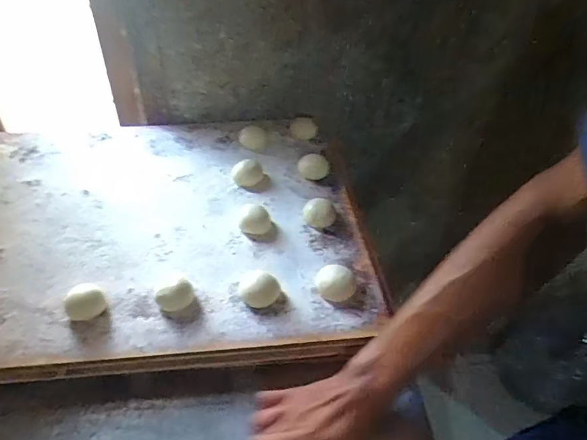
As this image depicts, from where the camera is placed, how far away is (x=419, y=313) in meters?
0.435

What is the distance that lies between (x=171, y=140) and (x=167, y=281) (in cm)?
28.8

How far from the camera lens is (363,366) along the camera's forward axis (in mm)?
450

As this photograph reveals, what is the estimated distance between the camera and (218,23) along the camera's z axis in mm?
680

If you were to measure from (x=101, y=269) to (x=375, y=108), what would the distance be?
554mm

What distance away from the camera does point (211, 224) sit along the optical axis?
0.599 metres

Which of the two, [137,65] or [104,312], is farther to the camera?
[137,65]

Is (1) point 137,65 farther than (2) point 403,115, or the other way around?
(2) point 403,115

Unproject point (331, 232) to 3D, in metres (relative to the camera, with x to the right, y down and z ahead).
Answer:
(0.049, 0.016, 0.601)

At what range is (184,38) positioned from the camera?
697 millimetres

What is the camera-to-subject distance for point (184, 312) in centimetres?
49.7

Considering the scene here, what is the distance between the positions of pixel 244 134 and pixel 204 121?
0.117 metres

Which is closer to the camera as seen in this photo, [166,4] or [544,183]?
[544,183]

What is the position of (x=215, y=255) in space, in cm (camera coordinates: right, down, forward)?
(-9.9, 4.5, 56.1)

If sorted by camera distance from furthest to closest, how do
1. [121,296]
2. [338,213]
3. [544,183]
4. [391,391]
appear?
[338,213]
[121,296]
[391,391]
[544,183]

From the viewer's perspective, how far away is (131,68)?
2.335ft

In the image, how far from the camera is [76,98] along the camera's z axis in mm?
828

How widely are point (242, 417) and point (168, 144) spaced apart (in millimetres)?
440

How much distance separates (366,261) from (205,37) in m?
0.431

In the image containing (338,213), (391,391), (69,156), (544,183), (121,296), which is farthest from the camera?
(69,156)

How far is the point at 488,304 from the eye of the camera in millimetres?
446

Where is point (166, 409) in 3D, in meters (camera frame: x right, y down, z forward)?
(-0.133, 0.198, 0.459)

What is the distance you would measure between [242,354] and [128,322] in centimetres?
13.2
